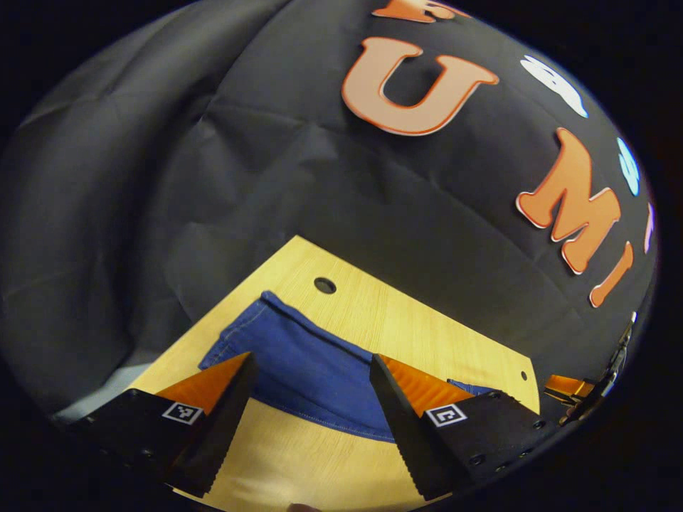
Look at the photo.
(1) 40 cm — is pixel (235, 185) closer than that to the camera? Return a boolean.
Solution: False
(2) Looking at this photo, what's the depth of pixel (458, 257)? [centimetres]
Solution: 53.0 cm
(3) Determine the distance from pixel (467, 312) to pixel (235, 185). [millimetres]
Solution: 809 mm
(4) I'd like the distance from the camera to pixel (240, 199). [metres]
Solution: 0.550 m
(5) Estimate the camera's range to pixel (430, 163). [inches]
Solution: 16.5 in
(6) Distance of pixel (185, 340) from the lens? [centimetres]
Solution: 25.7 cm
